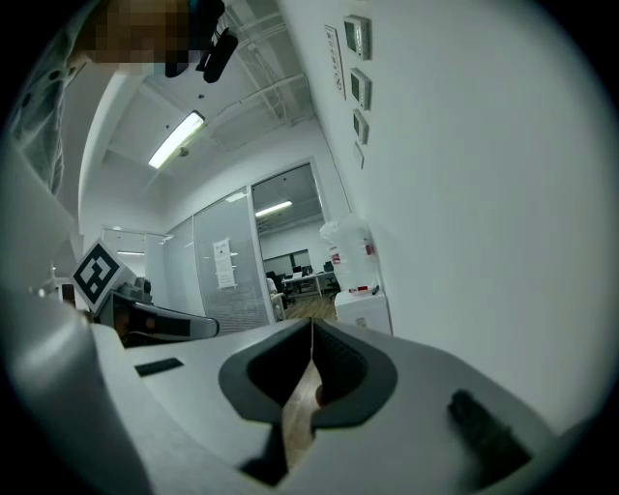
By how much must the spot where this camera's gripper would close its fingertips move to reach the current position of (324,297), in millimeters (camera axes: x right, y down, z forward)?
(386, 1442, 4366)

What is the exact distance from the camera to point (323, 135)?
163.9cm

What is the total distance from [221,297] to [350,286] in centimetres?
196.0

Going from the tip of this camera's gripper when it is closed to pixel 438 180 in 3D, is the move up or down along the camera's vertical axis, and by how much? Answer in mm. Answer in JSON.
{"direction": "up", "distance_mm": 156}

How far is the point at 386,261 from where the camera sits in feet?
1.942

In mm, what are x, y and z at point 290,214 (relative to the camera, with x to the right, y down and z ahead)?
(-675, -1110, 4397)

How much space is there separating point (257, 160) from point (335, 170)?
3.992ft

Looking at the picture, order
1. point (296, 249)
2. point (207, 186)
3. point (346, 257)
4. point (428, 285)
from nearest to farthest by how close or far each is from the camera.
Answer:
point (428, 285), point (346, 257), point (207, 186), point (296, 249)

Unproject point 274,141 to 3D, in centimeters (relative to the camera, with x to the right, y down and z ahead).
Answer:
(-57.0, -161.7, 184.3)

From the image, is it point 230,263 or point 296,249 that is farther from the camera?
point 296,249

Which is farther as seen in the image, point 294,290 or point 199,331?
point 294,290

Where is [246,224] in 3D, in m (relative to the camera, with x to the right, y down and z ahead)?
(-0.897, -0.342, 1.856)

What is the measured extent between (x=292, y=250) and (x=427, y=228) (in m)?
4.459

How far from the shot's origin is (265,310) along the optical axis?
67.60 inches

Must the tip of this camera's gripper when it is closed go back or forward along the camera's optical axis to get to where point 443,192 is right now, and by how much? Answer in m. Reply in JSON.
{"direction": "forward", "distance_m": 0.055}

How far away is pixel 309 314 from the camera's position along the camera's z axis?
3.225m

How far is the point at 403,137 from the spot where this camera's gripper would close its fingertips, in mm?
328

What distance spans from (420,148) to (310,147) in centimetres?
192.1

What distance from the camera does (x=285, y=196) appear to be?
3.714m

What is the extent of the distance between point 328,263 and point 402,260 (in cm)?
387.9

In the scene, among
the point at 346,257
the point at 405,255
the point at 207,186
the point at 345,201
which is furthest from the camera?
the point at 207,186

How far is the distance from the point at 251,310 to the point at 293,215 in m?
3.318

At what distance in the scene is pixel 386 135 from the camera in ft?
0.850

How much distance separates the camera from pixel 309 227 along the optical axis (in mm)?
4514

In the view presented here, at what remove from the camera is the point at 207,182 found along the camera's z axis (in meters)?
2.149

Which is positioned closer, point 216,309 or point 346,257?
point 346,257

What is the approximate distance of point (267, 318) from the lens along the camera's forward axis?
1.706m
